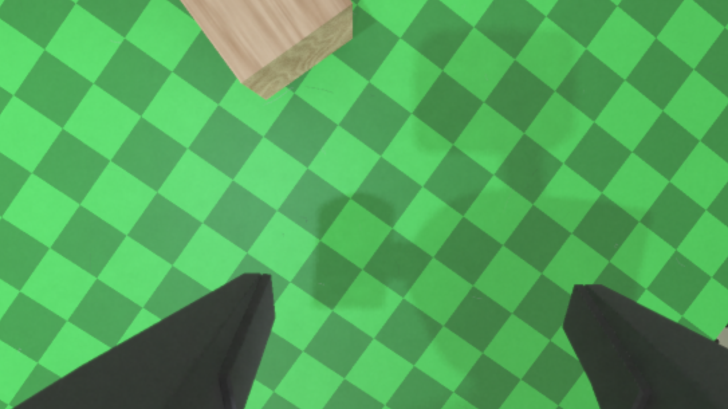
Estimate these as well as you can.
### For the TCP to reach the surface at (480, 331), what translation is needed in the TCP frame?
A: left by 4.2 centimetres, down by 9.5 centimetres, forward by 8.9 centimetres
B: right by 4.2 centimetres, down by 9.5 centimetres, forward by 8.9 centimetres
C: left by 4.2 centimetres, up by 9.5 centimetres, forward by 8.9 centimetres
D: right by 4.2 centimetres, up by 9.5 centimetres, forward by 8.9 centimetres
B

